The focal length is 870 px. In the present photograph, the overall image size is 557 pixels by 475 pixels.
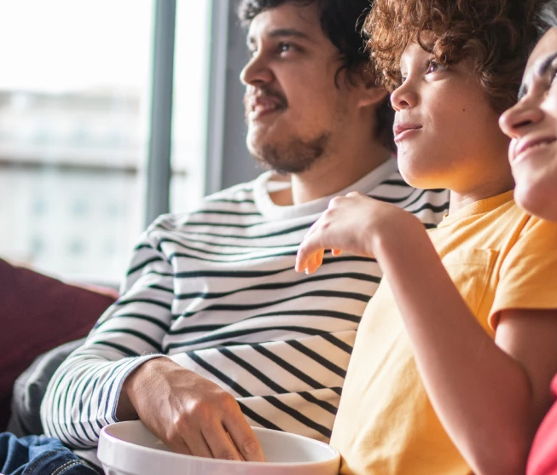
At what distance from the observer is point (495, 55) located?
1046 mm

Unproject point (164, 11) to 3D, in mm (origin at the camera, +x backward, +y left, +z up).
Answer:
(-2466, 316, 628)

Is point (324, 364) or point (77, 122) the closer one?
point (324, 364)

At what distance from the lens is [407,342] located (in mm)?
980

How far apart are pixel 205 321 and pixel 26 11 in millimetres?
1578

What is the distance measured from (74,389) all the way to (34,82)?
5.17 feet

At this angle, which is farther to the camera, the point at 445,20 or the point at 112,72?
the point at 112,72

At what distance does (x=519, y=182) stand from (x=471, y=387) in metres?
0.21

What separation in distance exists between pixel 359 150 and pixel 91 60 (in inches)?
53.1

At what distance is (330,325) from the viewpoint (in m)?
1.26

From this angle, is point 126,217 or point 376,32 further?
point 126,217

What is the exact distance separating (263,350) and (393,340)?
0.94 ft

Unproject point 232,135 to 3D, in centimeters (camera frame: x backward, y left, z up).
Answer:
(-222, 12, 26)

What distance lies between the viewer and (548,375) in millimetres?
834

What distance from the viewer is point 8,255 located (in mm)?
2710

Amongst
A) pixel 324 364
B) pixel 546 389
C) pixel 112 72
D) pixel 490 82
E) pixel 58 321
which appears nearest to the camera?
pixel 546 389

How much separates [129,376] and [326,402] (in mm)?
273

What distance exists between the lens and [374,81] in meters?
1.56

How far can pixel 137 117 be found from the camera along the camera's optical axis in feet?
8.76

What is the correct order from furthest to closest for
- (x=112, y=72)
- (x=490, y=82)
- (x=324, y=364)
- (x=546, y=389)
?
(x=112, y=72), (x=324, y=364), (x=490, y=82), (x=546, y=389)

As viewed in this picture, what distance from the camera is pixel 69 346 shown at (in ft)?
5.46

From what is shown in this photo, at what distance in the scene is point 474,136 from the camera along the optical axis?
3.42ft

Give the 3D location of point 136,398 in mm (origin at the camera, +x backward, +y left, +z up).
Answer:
(-1134, 185, -210)
